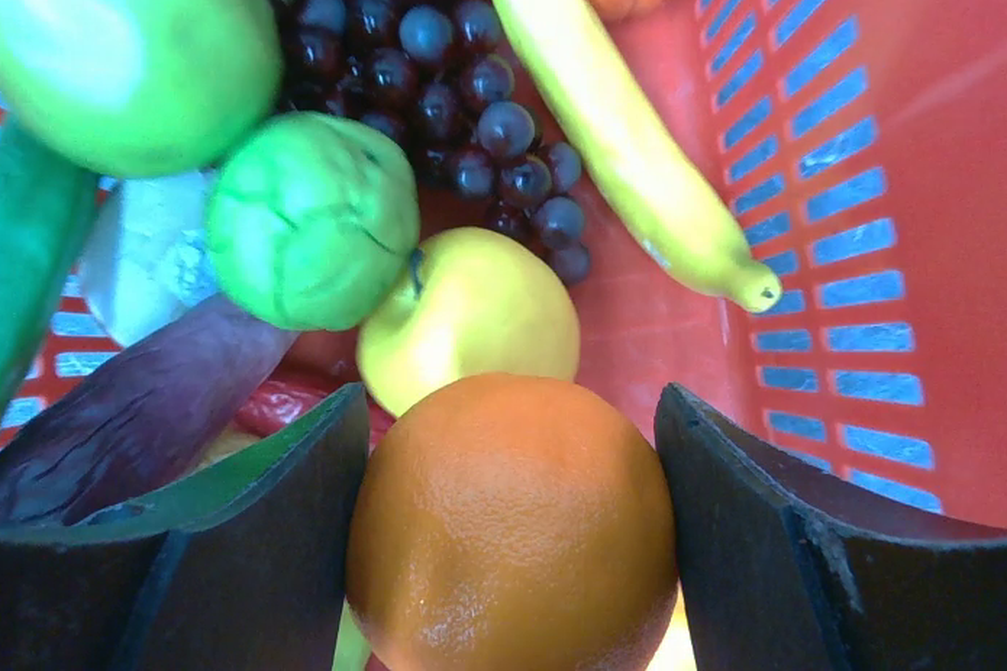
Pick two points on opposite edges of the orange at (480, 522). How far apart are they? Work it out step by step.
Real size ≈ 6.1 cm
Opposite edges: (352, 522), (673, 522)
Apparent size = 673 - 352 = 321 px
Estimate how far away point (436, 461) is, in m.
0.113
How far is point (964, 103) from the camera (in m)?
0.145
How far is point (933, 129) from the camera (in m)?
0.154
